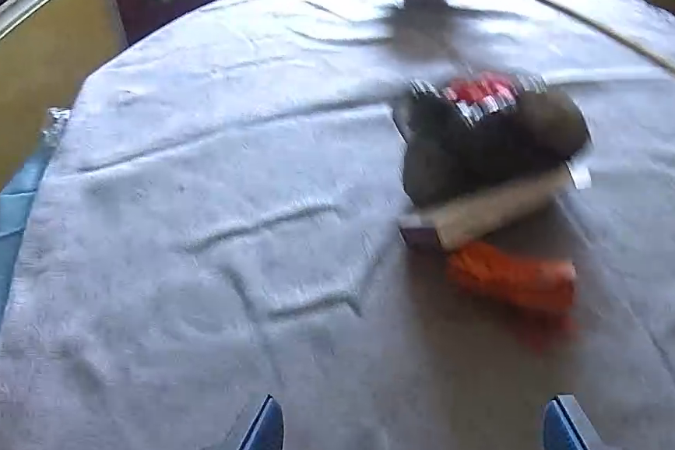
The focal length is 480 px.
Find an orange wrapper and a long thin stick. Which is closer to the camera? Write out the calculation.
Orange wrapper: pixel (511, 279), depth ≈ 23.9 cm
Long thin stick: pixel (645, 53), depth ≈ 45.9 cm
Depths: 23.9 < 45.9
Answer: orange wrapper
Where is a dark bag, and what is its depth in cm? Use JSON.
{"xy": [489, 142], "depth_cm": 24.2}
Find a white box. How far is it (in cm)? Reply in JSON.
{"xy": [489, 212], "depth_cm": 25.2}
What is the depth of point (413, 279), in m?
0.27
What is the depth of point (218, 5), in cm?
51.7
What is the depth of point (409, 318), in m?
0.25
